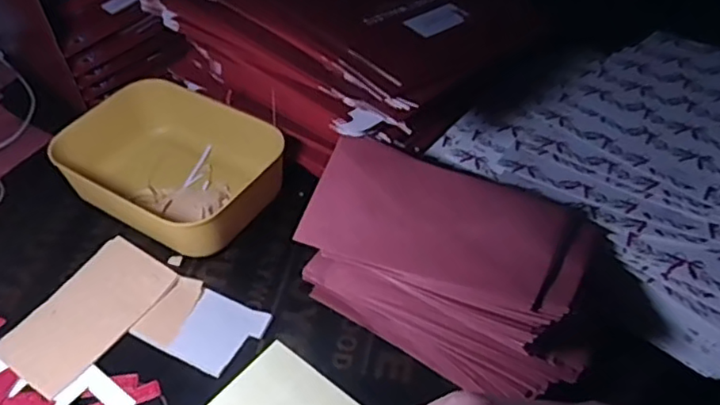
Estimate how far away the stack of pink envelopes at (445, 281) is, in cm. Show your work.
Endpoints: (298, 222), (568, 313)
True span ≈ 21.3 cm
Span in pixels = √((568 − 298)² + (313 − 222)²) = 285 px
Focal length ≈ 620 px
Distance = focal length × true span / span in pixels = 620 × 21.3 / 285 = 46.3 cm
